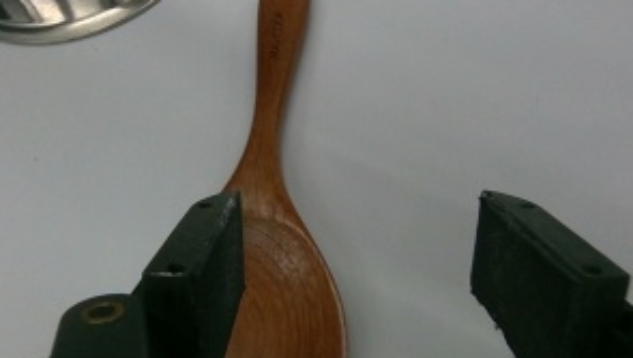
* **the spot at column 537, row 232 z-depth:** 3.2 in
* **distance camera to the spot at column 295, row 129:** 7.6 in
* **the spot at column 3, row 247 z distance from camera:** 7.2 in
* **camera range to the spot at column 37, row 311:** 6.8 in
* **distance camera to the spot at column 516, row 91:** 7.6 in
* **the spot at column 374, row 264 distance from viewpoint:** 6.6 in
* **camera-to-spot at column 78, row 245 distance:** 7.1 in
